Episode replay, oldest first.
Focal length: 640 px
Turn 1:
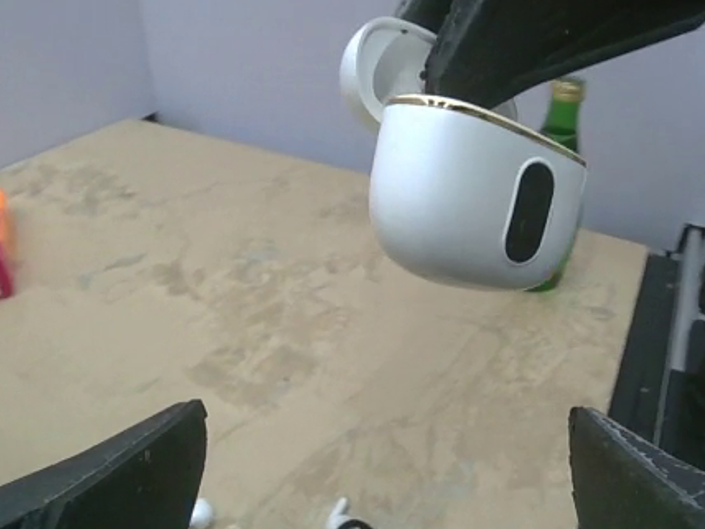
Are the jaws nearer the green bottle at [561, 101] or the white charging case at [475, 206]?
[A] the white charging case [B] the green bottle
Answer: A
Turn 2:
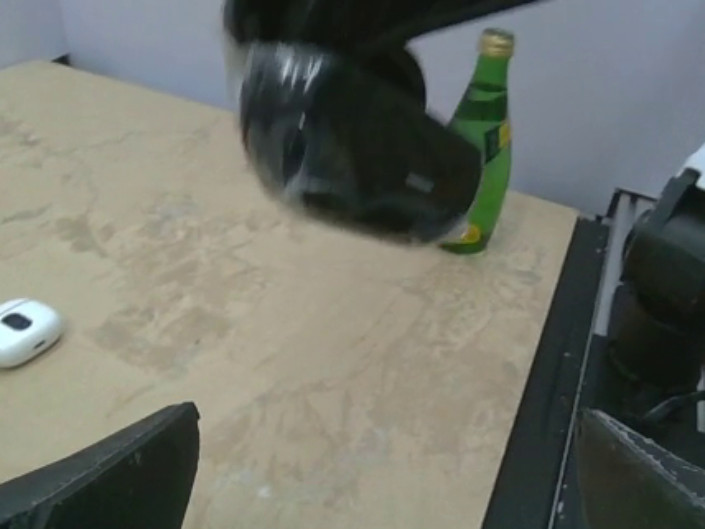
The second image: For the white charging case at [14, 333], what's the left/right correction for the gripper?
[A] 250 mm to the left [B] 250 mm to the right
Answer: A
